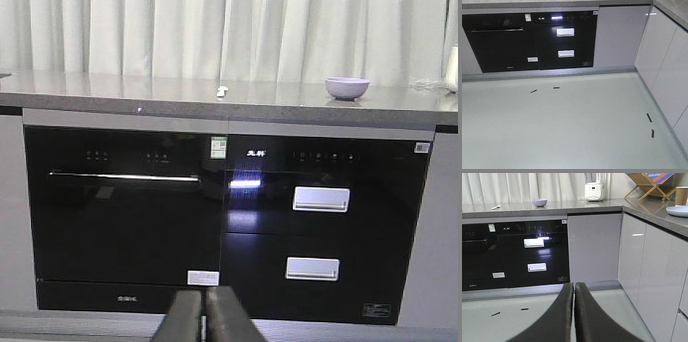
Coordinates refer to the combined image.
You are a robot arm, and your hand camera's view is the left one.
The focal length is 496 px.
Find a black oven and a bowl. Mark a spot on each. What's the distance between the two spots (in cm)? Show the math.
Black oven: pixel (127, 220), depth ≈ 151.4 cm
Bowl: pixel (347, 87), depth ≈ 146.2 cm
Offset across the image ≈ 76.7 cm
Depth offset = 151.4 − 146.2 = 5.2 cm
Total distance = √(offset across the image² + depth offset²) = √(76.7² + 5.2²) = 76.9 cm
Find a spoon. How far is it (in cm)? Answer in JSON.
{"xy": [222, 90], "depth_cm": 156.4}
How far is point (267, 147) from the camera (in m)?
1.432
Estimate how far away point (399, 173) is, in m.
1.452
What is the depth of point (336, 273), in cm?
157.1
